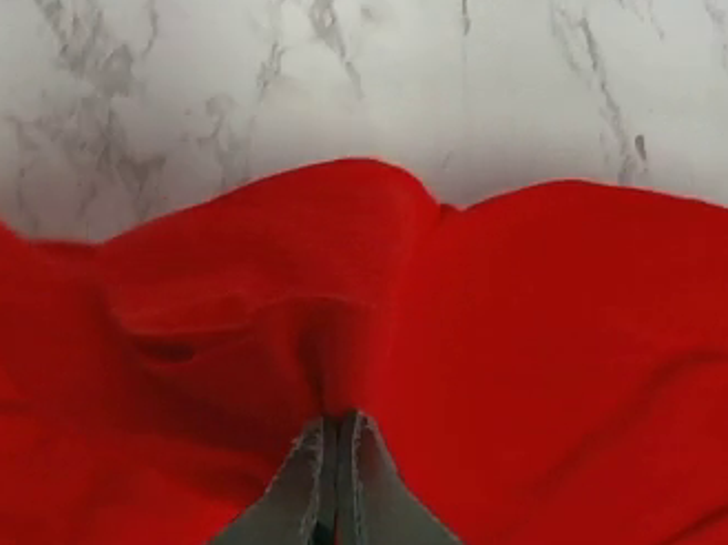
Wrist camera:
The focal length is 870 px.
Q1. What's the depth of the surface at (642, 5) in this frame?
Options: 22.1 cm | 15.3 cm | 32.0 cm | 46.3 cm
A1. 46.3 cm

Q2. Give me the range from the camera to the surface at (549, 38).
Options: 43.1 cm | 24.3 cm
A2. 43.1 cm

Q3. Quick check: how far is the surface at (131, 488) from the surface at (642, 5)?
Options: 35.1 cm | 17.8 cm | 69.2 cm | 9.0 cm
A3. 35.1 cm

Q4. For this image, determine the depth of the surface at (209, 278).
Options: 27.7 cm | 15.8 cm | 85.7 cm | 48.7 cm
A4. 27.7 cm

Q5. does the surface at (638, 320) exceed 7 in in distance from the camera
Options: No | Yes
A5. Yes

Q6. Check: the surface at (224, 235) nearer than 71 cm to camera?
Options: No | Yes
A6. Yes

